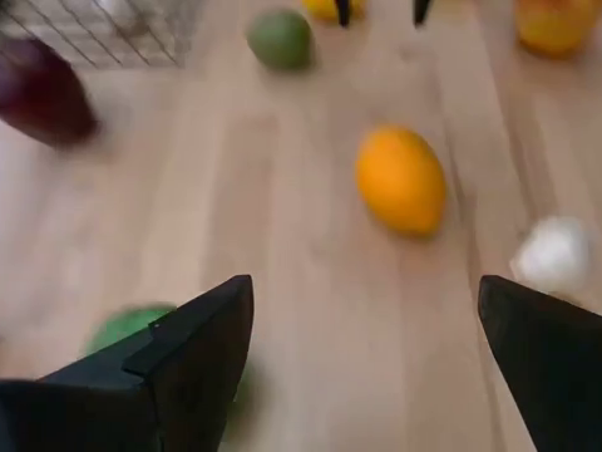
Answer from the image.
### What's the z-distance of point (459, 132) from the camera? Answer in a sentence.
The distance between the camera and point (459, 132) comes out to 0.320 metres.

### I need to know if point (0, 77) is closer than 0.1 metres to the camera. Yes or no?
No

### Is the camera closer to point (590, 211) than to point (282, 63)? Yes or no?
Yes

### From where the camera sits, does point (50, 147) lie nearer than point (473, 239)? Yes or no?
No

### what depth is point (240, 190) at
Answer in a sentence.
The distance between the camera and point (240, 190) comes out to 0.329 metres.

### Tell me the distance between point (459, 132) and point (50, 147). Answer in a sentence.
Point (459, 132) and point (50, 147) are 0.362 metres apart.

